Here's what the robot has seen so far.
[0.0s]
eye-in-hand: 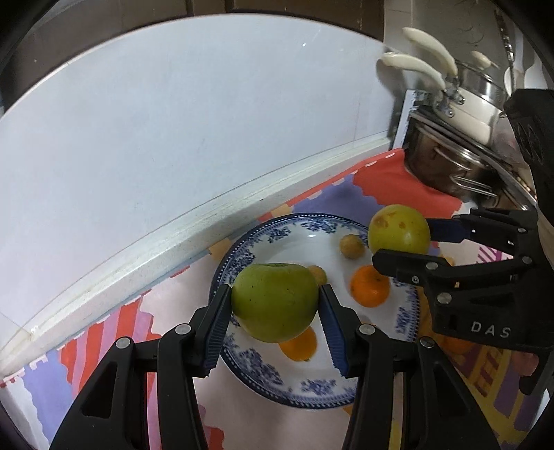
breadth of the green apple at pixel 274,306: 46 mm.
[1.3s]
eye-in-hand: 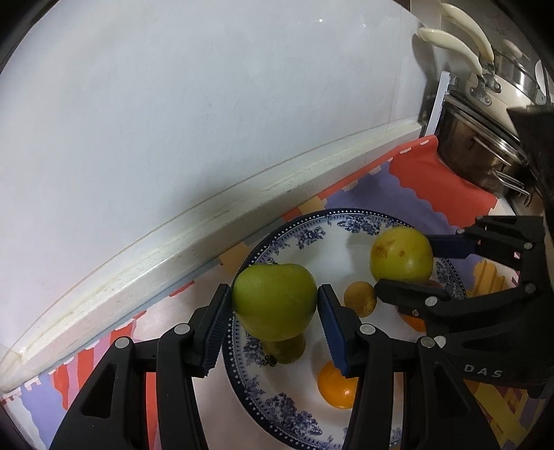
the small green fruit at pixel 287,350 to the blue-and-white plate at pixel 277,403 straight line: 42 mm.
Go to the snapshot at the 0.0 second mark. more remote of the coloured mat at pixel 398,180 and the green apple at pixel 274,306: The coloured mat.
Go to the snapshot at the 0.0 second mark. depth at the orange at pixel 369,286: 180 mm.
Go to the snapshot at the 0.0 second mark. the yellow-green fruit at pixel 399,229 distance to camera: 124 mm.
